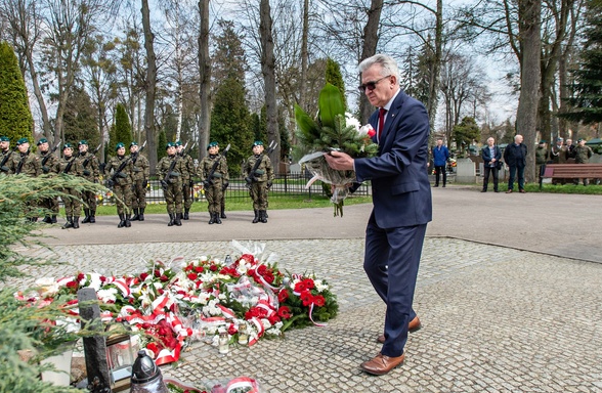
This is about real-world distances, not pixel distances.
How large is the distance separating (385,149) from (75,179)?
2.28m

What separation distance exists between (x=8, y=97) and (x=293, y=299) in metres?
23.1

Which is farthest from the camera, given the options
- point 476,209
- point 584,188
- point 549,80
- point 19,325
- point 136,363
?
point 549,80

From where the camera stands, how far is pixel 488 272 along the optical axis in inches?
240

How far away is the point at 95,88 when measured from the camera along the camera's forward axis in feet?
134

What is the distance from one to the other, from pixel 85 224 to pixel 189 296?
9056mm

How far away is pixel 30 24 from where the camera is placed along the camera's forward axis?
33.1 metres

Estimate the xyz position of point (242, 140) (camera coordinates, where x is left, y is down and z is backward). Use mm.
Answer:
(5095, -4769, -41199)

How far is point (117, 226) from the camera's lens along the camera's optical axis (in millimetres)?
11606

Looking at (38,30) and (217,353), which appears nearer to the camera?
(217,353)

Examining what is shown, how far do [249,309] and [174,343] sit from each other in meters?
0.77

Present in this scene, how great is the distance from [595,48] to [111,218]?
31092 mm

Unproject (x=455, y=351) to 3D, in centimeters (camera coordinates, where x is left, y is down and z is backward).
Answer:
(-114, 116, -359)

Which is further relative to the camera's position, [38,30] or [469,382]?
[38,30]

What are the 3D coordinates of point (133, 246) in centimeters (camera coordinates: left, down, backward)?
(303, 90, -849)

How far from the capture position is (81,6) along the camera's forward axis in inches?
1302

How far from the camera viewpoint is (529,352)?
357 cm

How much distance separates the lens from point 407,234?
3.35 meters

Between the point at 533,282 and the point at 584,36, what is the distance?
31727 millimetres

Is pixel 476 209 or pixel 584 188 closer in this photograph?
pixel 476 209

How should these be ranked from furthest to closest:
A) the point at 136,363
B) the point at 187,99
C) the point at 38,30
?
the point at 187,99 > the point at 38,30 > the point at 136,363

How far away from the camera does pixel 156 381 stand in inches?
92.9

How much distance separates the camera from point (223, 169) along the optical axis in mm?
12572
